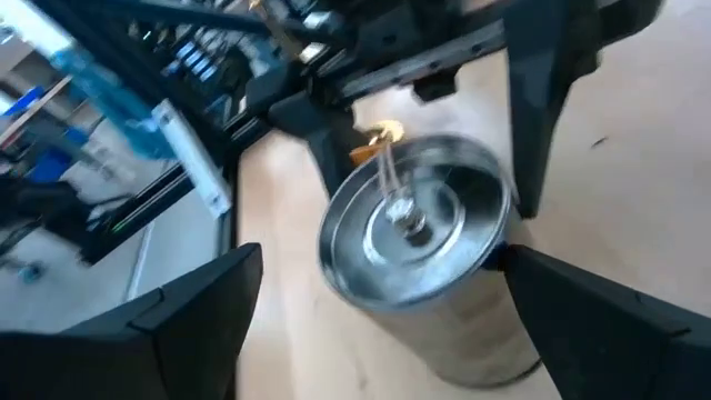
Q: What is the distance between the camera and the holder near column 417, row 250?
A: I'd estimate 119 mm.
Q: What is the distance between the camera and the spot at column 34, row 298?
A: I'd estimate 3103 mm.
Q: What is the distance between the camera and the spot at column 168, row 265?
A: I'd estimate 2204 mm.
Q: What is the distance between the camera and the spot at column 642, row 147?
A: I'd estimate 189 mm.
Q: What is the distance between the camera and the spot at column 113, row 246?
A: I'd estimate 526 mm.
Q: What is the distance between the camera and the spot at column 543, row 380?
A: I'd estimate 151 mm.
